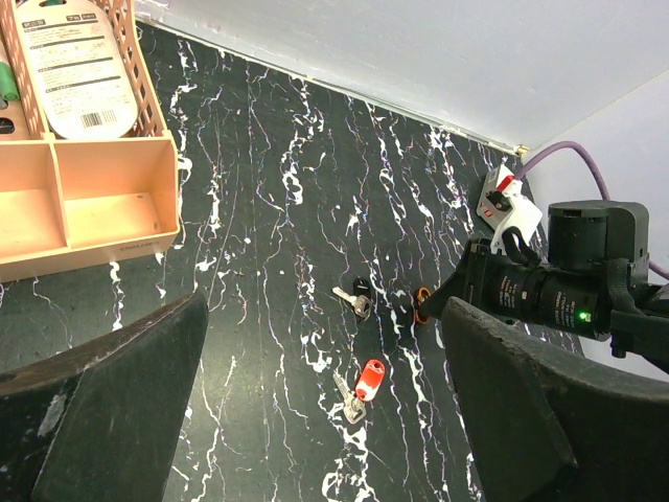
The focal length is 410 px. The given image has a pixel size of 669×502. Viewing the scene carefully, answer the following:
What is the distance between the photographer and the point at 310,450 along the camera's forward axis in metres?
0.380

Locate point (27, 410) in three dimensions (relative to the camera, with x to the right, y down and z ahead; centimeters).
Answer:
(-4.5, 2.4, 6.1)

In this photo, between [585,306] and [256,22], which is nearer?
[585,306]

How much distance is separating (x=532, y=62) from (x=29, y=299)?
2.392 feet

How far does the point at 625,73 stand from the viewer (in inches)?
27.00

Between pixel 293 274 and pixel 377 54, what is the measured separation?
0.359m

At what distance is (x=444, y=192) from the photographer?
25.39 inches

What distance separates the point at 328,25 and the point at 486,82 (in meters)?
0.297

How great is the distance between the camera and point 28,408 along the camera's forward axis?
0.062 meters

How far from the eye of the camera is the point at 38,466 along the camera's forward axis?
0.064m

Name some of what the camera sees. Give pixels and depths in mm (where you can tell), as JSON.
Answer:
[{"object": "red-headed key", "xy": [365, 381], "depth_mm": 434}, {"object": "silver key", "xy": [350, 300], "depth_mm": 466}, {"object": "white plug", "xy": [509, 208], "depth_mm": 437}, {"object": "orange desk organizer", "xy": [73, 199], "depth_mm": 345}, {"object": "keyring", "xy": [420, 304]}]

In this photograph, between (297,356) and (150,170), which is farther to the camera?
(297,356)

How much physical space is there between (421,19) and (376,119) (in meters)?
0.144

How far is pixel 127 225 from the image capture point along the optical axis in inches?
14.26

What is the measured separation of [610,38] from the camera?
614 millimetres

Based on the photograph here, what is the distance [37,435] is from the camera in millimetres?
63

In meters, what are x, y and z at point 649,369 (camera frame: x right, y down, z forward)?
(0.514, 0.185, 0.644)
